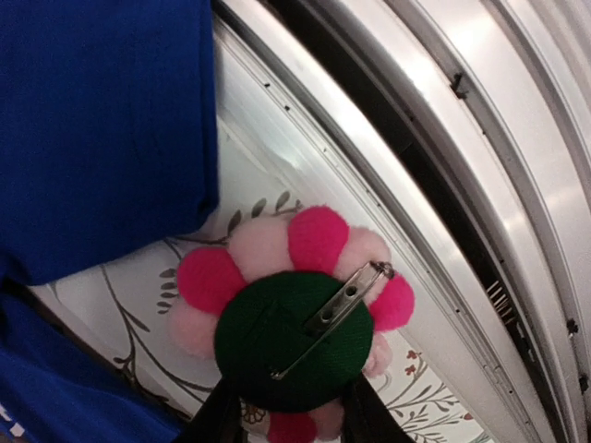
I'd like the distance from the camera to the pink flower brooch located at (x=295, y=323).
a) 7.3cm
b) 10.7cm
a
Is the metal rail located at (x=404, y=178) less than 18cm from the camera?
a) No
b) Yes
b
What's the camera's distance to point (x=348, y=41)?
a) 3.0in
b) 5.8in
a
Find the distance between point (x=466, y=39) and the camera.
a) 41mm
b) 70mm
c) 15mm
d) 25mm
b
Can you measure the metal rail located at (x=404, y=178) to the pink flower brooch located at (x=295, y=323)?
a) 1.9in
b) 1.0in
a
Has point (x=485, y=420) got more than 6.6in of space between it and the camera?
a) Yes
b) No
b
